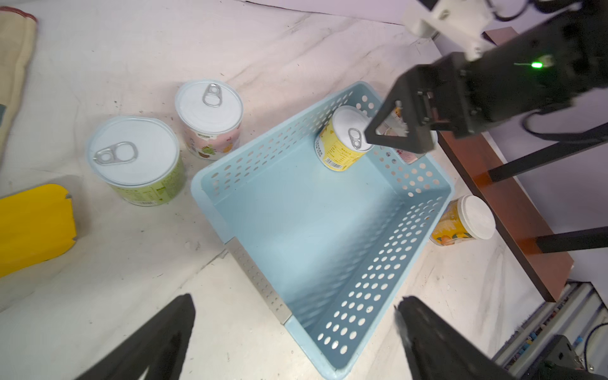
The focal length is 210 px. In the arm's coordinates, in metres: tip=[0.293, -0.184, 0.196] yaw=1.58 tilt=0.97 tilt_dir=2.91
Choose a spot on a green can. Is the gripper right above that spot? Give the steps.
Green can: at (134, 159)
Spot straight below the gripper: (248, 304)
Gap right in the picture ≈ -0.128 m
Gap up in the picture ≈ 0.116 m
Picture right, in the arm's axes = (cos(yaw), sin(yaw)) = (cos(1.58), sin(1.58)) = (-0.009, 1.000)
Picture up, in the arm's axes = (-sin(yaw), cos(yaw)) = (-1.000, -0.009)
Move = gap right · picture right + gap up · picture up = -0.128 · (-0.009, 1.000) + 0.116 · (-1.000, -0.009) = (-0.115, -0.129) m
Goal = tip + move = (0.293, -0.184) + (-0.115, -0.129) = (0.178, -0.313) m
Length of the move = √((-0.115)² + (-0.129)²) = 0.173 m
Lined up (within 0.02 m)? 0.173 ≥ 0.02, so no
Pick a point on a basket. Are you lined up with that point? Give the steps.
Basket: at (324, 234)
Spot straight below the gripper: (248, 304)
Gap right in the picture ≈ 0.098 m
Gap up in the picture ≈ 0.083 m
Picture right, in the arm's axes = (cos(yaw), sin(yaw)) = (cos(1.58), sin(1.58)) = (-0.009, 1.000)
Picture up, in the arm's axes = (-sin(yaw), cos(yaw)) = (-1.000, -0.009)
Move = gap right · picture right + gap up · picture up = 0.098 · (-0.009, 1.000) + 0.083 · (-1.000, -0.009) = (-0.084, 0.097) m
Goal = tip + move = (0.293, -0.184) + (-0.084, 0.097) = (0.209, -0.087) m
Length of the move = √((-0.084)² + 0.097²) = 0.128 m
Lined up (within 0.02 m)? 0.128 ≥ 0.02, so no
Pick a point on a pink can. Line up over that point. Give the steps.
Pink can: at (207, 102)
Spot straight below the gripper: (248, 304)
Gap right in the picture ≈ -0.076 m
Gap up in the picture ≈ 0.201 m
Picture right, in the arm's axes = (cos(yaw), sin(yaw)) = (cos(1.58), sin(1.58)) = (-0.009, 1.000)
Picture up, in the arm's axes = (-sin(yaw), cos(yaw)) = (-1.000, -0.009)
Move = gap right · picture right + gap up · picture up = -0.076 · (-0.009, 1.000) + 0.201 · (-1.000, -0.009) = (-0.200, -0.078) m
Goal = tip + move = (0.293, -0.184) + (-0.200, -0.078) = (0.093, -0.262) m
Length of the move = √((-0.200)² + (-0.078)²) = 0.215 m
Lined up to begin with (within 0.02 m)? 0.215 ≥ 0.02, so no
